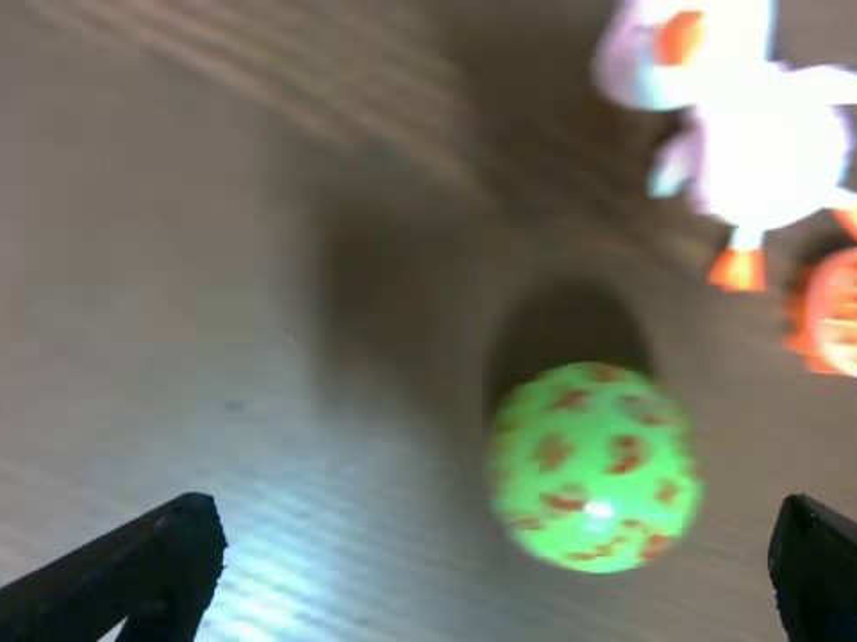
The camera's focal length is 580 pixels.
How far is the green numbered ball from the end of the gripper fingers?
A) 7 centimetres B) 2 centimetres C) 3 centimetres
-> A) 7 centimetres
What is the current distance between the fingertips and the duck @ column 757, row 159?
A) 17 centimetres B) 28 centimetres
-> A) 17 centimetres
